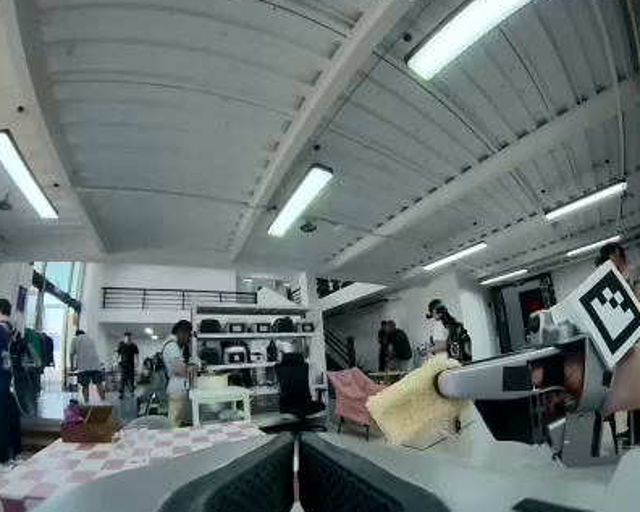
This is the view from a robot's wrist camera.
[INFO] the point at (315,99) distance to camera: 6 ft
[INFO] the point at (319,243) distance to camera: 14 ft
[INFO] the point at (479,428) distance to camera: 7 ft
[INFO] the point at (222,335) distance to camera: 10 ft
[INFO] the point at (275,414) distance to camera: 10 ft
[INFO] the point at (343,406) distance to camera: 9 ft
